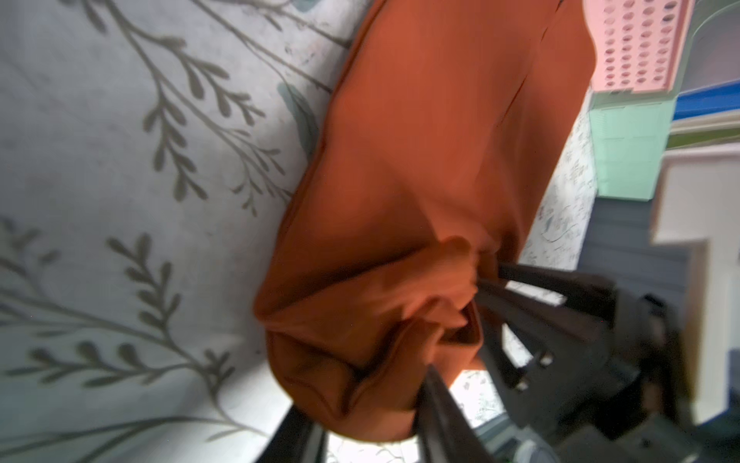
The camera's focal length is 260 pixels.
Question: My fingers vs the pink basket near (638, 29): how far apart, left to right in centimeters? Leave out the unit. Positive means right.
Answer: 29.7

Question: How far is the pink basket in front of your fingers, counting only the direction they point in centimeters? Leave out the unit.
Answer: 28.5

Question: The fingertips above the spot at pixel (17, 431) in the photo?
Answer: yes

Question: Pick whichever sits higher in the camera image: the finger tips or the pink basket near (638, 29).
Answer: the pink basket near (638, 29)

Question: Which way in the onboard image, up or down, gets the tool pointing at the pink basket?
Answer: up

